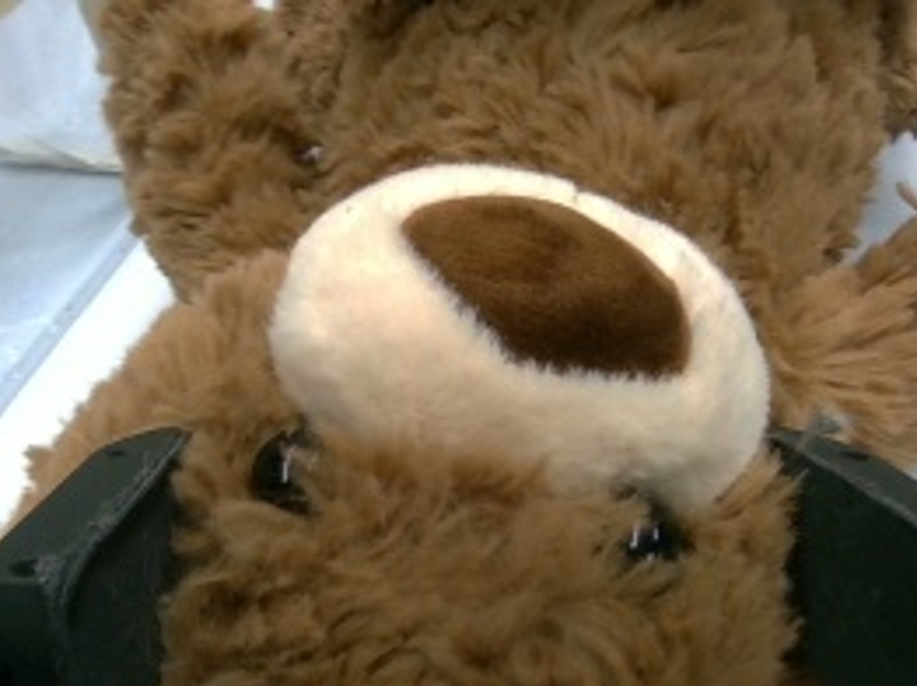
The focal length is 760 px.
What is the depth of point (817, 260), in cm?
14.8
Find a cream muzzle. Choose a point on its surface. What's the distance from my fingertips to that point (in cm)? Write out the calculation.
Where the fingertips would meet: pixel (470, 470), depth ≈ 11.4 cm
Cream muzzle: pixel (418, 372), depth ≈ 8.0 cm
Forward = object depth - fingertip depth = 8.0 - 11.4 = -3.4 cm
Right of the fingertips ≈ -0.8 cm
Down from the fingertips ≈ -1.2 cm
Distance = √(forward² + right² + down²) = √((-3.4)² + (-0.8)² + (-1.2)²) = 3.7 cm
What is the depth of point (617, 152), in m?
0.134
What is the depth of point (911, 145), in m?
0.275
